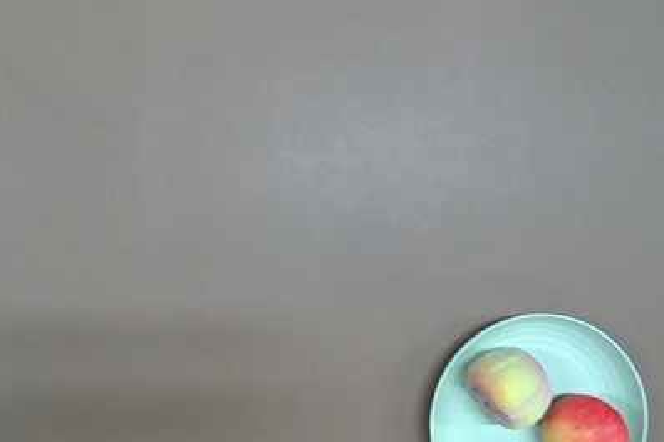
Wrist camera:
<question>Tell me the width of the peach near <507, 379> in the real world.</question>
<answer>0.079m</answer>
